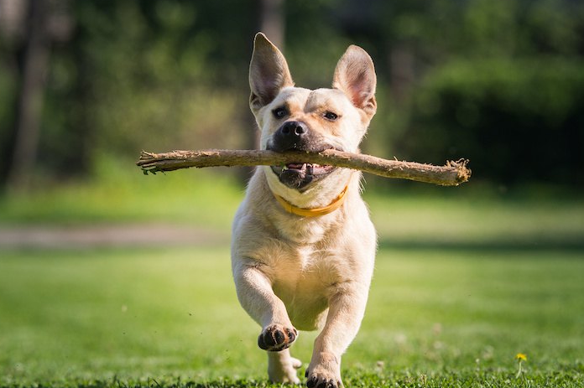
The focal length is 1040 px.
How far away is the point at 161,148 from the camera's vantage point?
28.4 meters

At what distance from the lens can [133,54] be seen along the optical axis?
29.8 meters

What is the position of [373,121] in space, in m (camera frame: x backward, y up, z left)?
(-32.03, 2.23, -2.53)

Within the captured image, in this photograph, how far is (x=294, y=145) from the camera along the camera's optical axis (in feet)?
20.0

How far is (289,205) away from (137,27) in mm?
24992

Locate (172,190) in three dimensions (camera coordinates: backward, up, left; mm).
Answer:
(-27329, 88, 3140)

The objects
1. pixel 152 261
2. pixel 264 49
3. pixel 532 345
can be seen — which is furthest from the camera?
pixel 152 261

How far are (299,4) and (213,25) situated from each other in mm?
3392

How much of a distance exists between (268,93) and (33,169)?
2301 cm

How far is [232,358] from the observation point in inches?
334

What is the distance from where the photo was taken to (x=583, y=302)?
12315 mm

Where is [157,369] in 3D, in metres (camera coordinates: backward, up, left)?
(-8.11, -1.37, 1.05)

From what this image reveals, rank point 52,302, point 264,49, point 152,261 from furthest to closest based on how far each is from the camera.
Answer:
point 152,261, point 52,302, point 264,49

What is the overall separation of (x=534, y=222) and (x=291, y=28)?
1516 centimetres

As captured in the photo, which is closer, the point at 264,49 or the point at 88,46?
the point at 264,49

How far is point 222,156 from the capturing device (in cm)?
619

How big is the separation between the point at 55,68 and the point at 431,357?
26.6 m

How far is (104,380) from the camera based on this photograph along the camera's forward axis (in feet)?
23.6

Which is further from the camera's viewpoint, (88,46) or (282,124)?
(88,46)

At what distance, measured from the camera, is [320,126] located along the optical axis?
645 centimetres

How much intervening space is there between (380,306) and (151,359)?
4.56 meters

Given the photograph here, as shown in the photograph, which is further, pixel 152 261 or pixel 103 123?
pixel 103 123

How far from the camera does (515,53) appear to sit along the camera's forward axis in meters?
41.9
